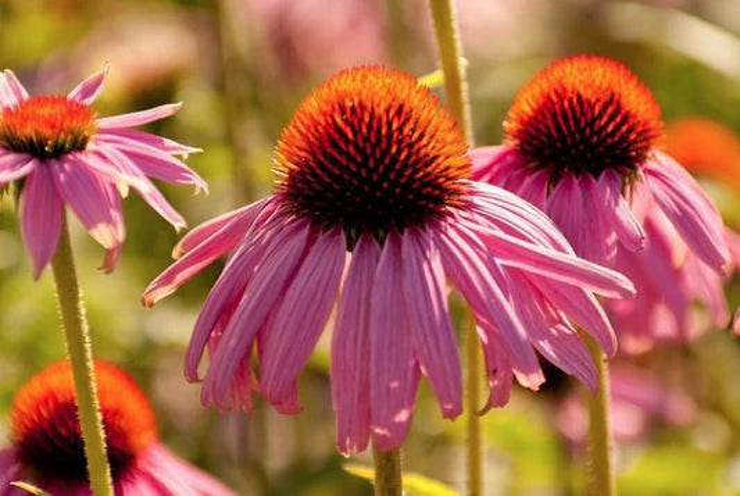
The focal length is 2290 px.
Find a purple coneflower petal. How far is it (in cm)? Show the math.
Pixel: (354, 349)
Opposite edges: (346, 455), (360, 238)
Size in pixels = sqrt((360 - 346)**2 + (455 - 238)**2) = 217 px
Physical size ~ 3.8 cm
Distance from the camera = focal length * physical size / size in pixels = 2290 * 3.8 / 217 = 40.1 cm
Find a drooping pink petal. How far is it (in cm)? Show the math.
Pixel: (392, 352)
Opposite edges: (392, 232), (392, 446)
Size in pixels = 446 - 232 = 214 px
Physical size ~ 3.7 cm
Distance from the camera = focal length * physical size / size in pixels = 2290 * 3.7 / 214 = 39.6 cm
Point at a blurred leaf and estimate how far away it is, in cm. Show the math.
Pixel: (408, 482)
Opposite edges: (343, 467), (458, 493)
Size in pixels = sqrt((458 - 343)**2 + (493 - 467)**2) = 118 px
Physical size ~ 2.3 cm
Distance from the camera = focal length * physical size / size in pixels = 2290 * 2.3 / 118 = 44.6 cm
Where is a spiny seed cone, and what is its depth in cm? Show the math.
Pixel: (371, 154)
Opposite edges: (275, 156), (465, 152)
Size in pixels = sqrt((465 - 275)**2 + (156 - 152)**2) = 190 px
Physical size ~ 3.7 cm
Distance from the camera = focal length * physical size / size in pixels = 2290 * 3.7 / 190 = 44.6 cm
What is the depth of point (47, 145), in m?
0.436
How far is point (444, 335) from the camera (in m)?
0.402
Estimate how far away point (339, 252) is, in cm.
42.5
